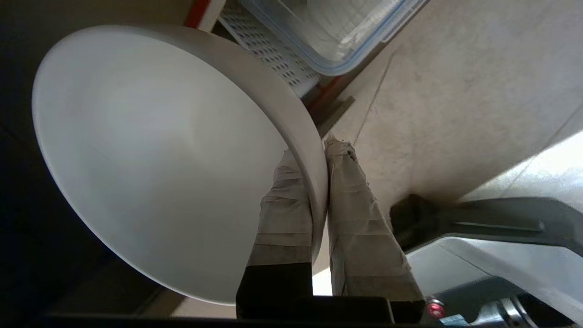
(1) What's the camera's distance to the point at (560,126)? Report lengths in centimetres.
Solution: Maybe 52.3 centimetres.
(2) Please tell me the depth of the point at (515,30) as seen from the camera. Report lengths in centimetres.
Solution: That's 48.4 centimetres.
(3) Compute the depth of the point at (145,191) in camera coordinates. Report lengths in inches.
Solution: 5.1 inches from the camera.
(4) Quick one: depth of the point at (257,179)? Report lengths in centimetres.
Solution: The depth is 13.7 centimetres.
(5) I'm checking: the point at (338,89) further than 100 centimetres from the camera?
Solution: No.
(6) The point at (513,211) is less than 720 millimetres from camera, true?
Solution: Yes.
